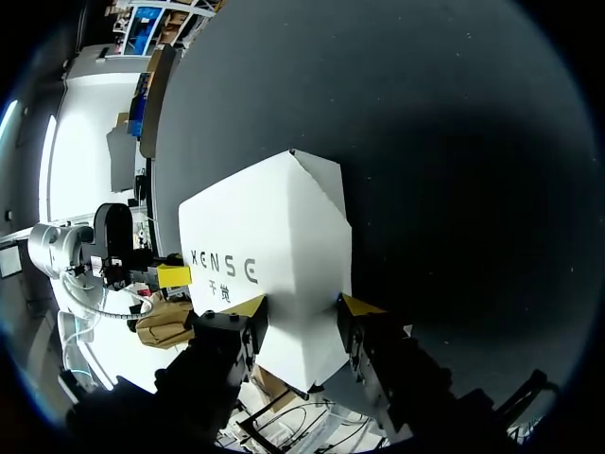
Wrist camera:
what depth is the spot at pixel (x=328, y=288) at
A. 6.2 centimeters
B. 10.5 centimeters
B
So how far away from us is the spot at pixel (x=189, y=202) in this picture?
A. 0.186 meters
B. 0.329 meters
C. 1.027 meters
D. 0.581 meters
A
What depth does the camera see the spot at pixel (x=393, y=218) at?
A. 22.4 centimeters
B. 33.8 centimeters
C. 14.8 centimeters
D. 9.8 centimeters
D
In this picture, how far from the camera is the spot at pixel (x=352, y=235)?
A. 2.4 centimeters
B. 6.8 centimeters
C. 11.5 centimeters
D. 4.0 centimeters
C
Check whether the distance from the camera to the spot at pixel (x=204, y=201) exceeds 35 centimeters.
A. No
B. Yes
A
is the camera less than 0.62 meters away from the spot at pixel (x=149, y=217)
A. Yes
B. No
B
